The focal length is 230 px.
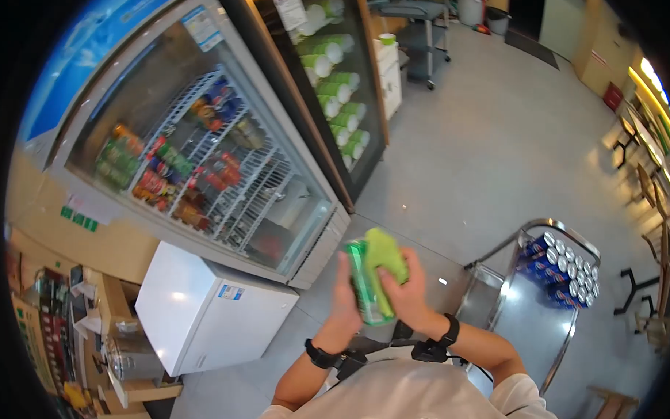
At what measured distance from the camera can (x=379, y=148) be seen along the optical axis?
4.954 ft

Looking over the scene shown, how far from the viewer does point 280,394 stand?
0.309m

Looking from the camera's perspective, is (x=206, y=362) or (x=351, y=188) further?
(x=351, y=188)

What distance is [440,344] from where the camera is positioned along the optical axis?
0.999ft

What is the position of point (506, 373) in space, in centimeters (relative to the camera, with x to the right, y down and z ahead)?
(29.7, 27.9, 22.1)

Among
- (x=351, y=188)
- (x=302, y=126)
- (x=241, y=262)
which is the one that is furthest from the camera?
(x=351, y=188)

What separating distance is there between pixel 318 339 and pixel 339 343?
1.46 inches

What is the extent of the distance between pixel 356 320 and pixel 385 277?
0.089 m

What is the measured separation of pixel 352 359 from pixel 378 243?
20.4 centimetres

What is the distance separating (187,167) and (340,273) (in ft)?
2.105

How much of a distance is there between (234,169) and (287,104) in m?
0.348

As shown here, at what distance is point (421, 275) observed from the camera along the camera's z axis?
0.320 m

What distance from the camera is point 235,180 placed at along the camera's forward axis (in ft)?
2.845

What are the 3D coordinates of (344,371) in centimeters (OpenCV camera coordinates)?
(1.3, 28.5, 32.1)

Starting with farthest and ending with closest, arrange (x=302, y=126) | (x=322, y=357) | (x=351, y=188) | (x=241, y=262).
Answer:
(x=351, y=188) > (x=241, y=262) > (x=302, y=126) > (x=322, y=357)

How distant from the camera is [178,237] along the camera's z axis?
0.686m

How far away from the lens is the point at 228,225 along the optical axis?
0.991 meters

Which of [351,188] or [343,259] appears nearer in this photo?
[343,259]

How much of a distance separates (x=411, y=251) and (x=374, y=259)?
0.058 m

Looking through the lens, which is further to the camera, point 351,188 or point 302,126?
point 351,188

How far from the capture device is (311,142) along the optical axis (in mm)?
896

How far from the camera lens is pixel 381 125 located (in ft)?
4.663

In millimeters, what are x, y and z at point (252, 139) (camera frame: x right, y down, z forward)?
(-338, -292, 849)
